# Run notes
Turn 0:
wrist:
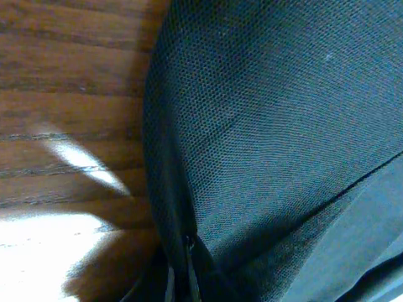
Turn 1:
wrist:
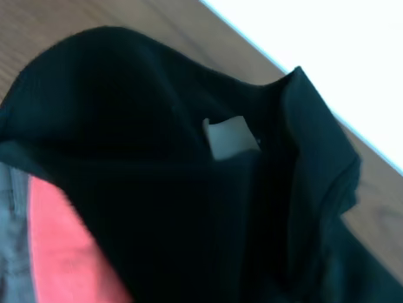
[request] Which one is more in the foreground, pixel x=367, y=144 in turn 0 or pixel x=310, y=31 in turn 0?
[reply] Pixel x=310, y=31 in turn 0.
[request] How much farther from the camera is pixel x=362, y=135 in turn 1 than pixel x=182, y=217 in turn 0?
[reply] 14.5 inches.
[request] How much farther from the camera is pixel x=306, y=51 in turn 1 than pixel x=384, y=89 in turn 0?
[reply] 11.3 inches.
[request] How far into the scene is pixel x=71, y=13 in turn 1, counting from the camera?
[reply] 14.4 inches.
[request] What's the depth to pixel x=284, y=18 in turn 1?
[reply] 16.1 inches.
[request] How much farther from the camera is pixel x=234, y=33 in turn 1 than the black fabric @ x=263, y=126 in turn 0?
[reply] 14.1 inches.
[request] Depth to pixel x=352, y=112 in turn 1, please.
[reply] 17.2 inches.
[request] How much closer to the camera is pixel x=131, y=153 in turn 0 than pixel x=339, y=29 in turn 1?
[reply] 11.4 inches.
